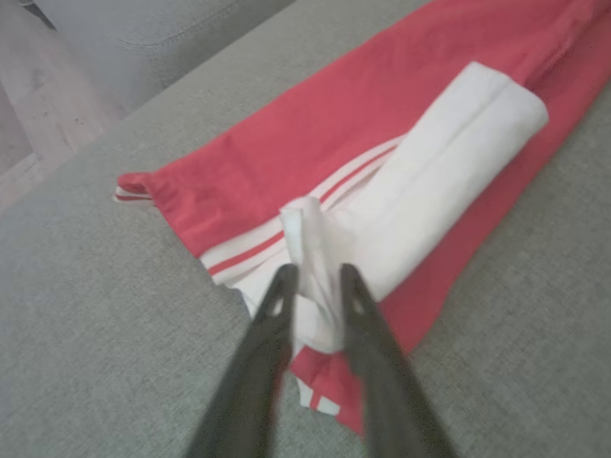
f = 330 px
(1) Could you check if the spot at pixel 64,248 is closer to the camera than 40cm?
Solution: Yes
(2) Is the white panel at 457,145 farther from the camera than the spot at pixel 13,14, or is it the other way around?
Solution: The spot at pixel 13,14
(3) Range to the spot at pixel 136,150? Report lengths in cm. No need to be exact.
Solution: 24cm
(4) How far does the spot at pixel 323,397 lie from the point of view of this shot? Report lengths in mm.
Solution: 123mm
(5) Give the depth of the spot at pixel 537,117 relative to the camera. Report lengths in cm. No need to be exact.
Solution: 13cm
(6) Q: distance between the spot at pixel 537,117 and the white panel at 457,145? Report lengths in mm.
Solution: 33mm
